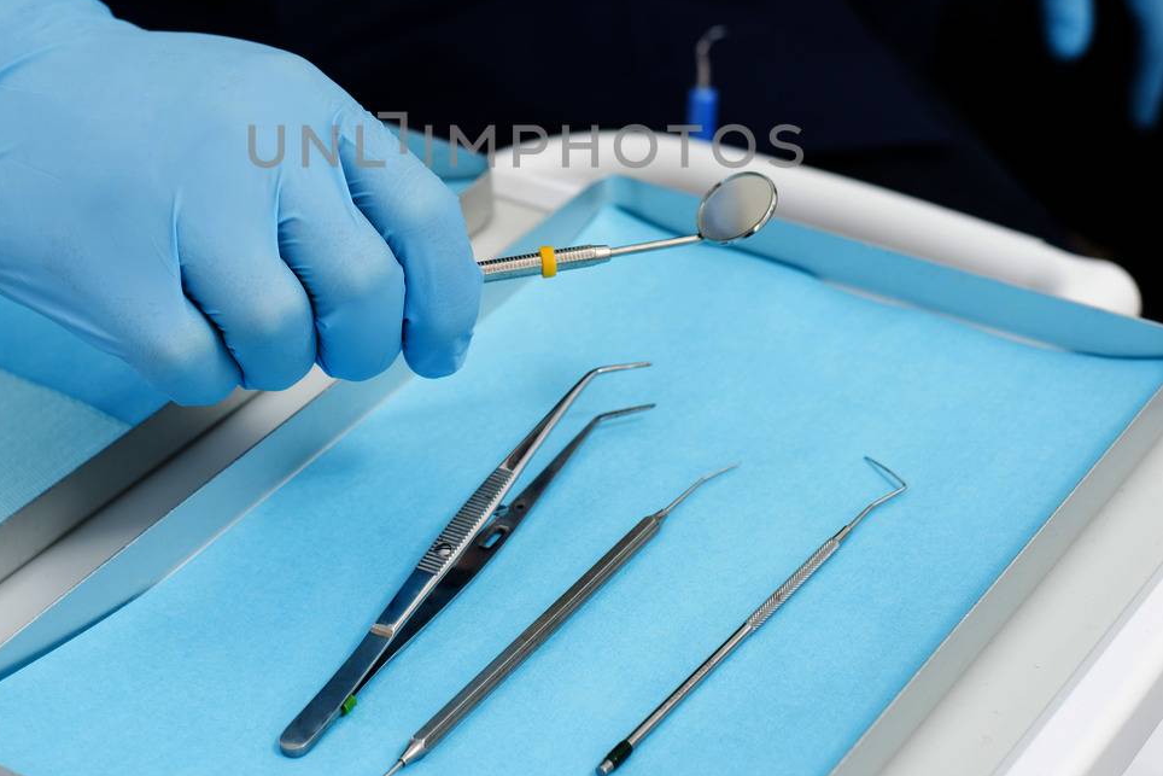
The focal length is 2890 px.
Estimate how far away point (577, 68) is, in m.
1.19
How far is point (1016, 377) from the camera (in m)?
0.90
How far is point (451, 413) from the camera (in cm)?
90.9
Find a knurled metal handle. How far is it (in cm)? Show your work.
Location: (542, 262)
Opposite edges: (480, 270), (609, 255)
Apparent size = sqrt((609 - 480)^2 + (270 - 255)^2) = 130 px
True size: about 4.1 cm
Depth = focal length * true size / apparent size = 2890 * 4.1 / 130 = 91.1 cm
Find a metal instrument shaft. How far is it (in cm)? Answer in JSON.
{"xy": [525, 645], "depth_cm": 82.1}
